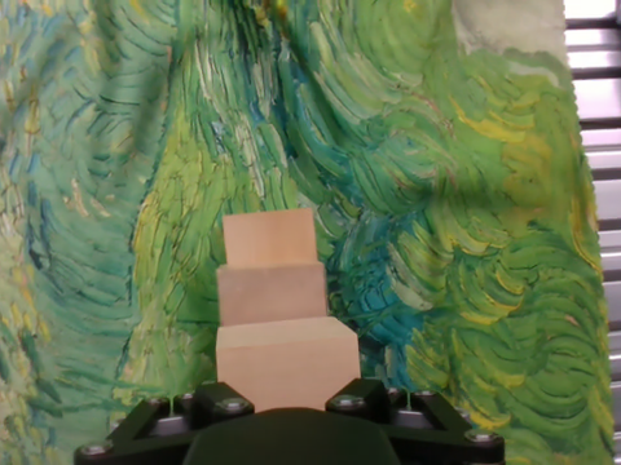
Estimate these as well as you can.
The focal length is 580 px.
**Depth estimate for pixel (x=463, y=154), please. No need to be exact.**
Its depth is about 43 centimetres.

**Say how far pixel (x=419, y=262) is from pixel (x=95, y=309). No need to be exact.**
approx 23 centimetres

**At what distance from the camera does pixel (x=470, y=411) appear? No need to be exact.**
Pixel (x=470, y=411) sits about 44 centimetres away.

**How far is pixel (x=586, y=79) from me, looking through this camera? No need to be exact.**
Somewhere near 46 centimetres.

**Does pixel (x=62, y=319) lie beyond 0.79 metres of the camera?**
nope

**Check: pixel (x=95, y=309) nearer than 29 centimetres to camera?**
nope

